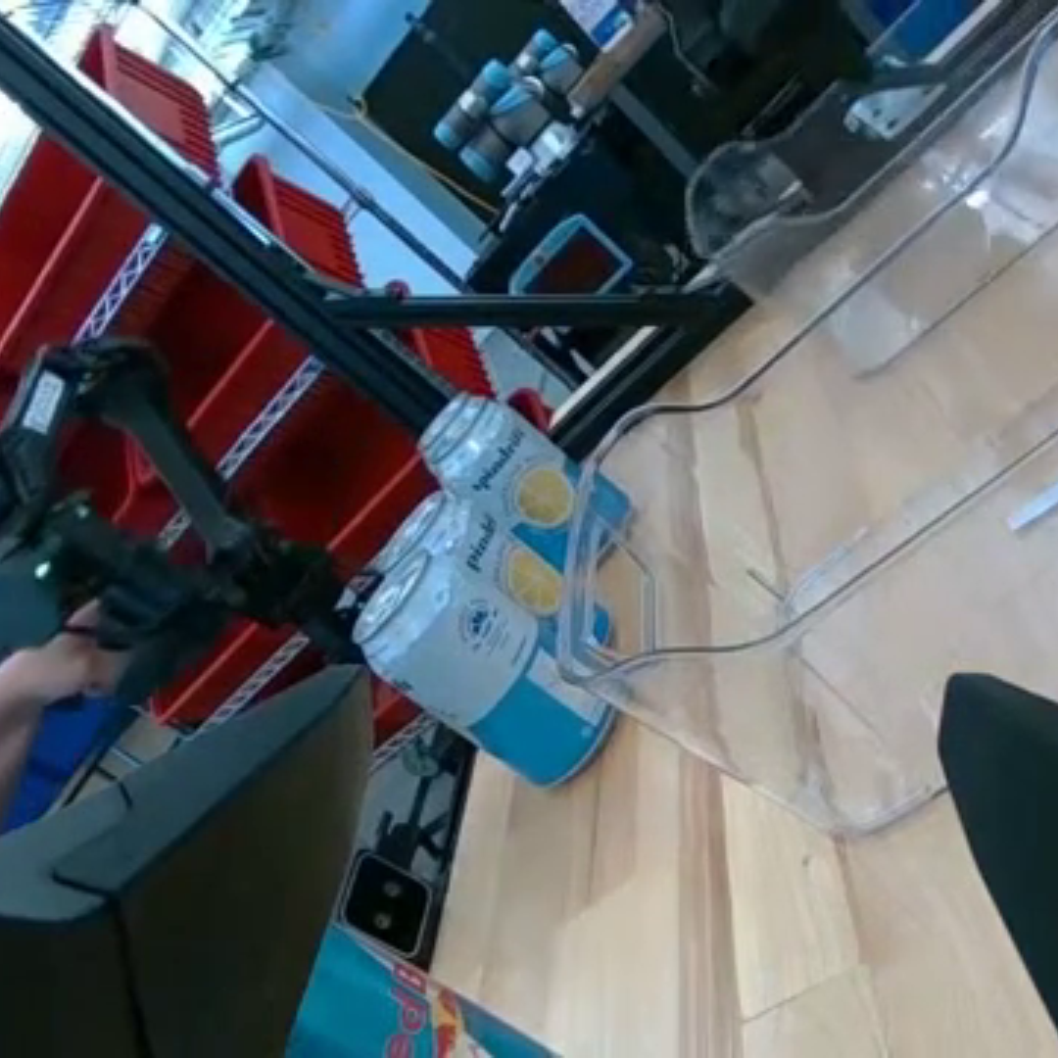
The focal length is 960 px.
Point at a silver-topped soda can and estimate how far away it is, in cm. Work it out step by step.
Position in the image: (445, 636)
Edges: (376, 589), (600, 745)
Size in pixels = √((600 - 376)² + (745 - 589)²) = 273 px
Physical size ≈ 13.0 cm
Distance = focal length · physical size / size in pixels = 960 · 13.0 / 273 = 45.7 cm
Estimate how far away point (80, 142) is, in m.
0.694
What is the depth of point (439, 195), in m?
3.670
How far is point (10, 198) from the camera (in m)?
2.020
